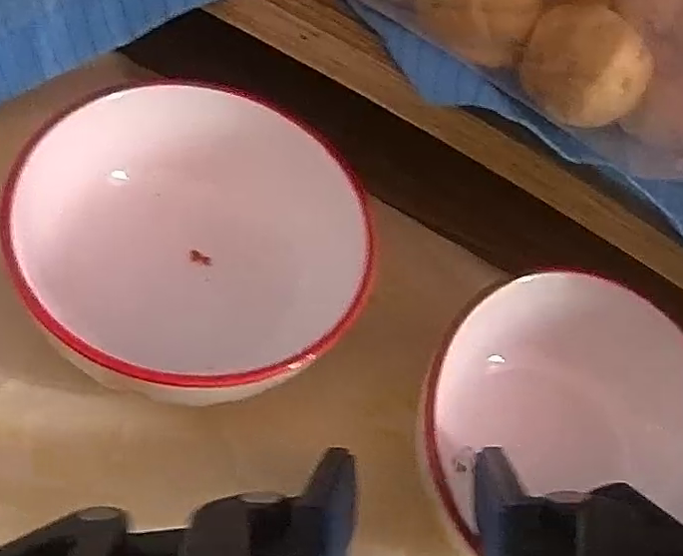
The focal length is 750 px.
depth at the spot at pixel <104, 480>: 159 mm
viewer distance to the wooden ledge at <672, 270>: 178 mm
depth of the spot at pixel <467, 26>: 160 mm
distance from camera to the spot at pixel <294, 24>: 172 mm
